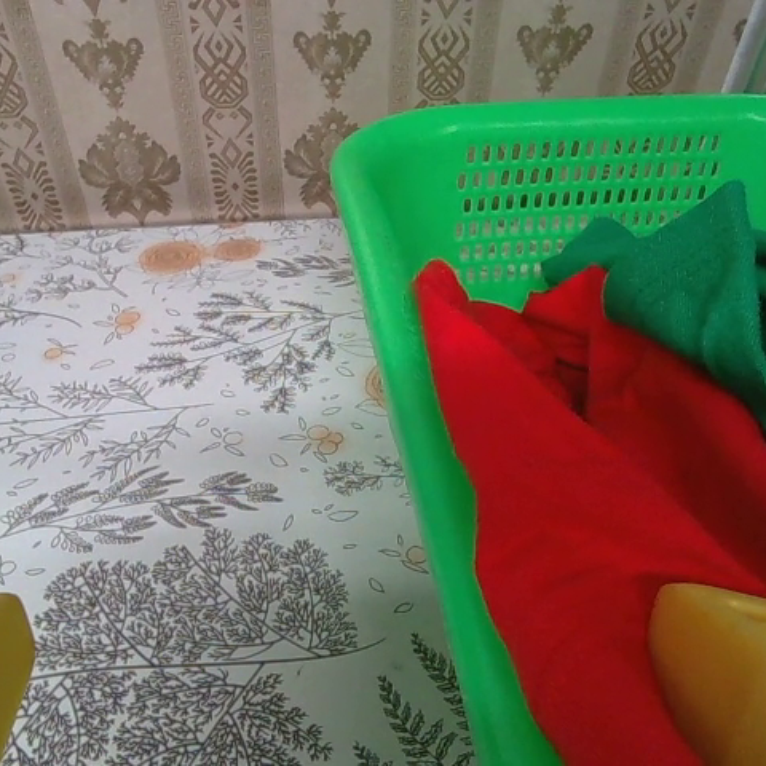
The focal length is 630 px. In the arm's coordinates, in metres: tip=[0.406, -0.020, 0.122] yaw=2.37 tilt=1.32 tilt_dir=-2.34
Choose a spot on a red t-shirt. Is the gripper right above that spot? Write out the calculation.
Red t-shirt: at (584, 479)
Where the gripper would land: below the image
Gap right in the image: about 0.044 m
Gap up in the image: about 0.025 m
Image right, in the arm's axes = (cos(yaw), sin(yaw)) = (cos(2.37), sin(2.37)) = (-0.717, 0.697)
Image up, in the arm's axes = (-sin(yaw), cos(yaw)) = (-0.697, -0.717)
Move = gap right * image right + gap up * image up = 0.044 * (-0.717, 0.697) + 0.025 * (-0.697, -0.717) = (-0.049, 0.013) m
Target = tip + move = (0.406, -0.020) + (-0.049, 0.013) = (0.357, -0.007) m
Length of the move = sqrt((-0.049)^2 + 0.013^2) = 0.051 m
Lined up (within 0.02 m)? 0.051 >= 0.02, so no
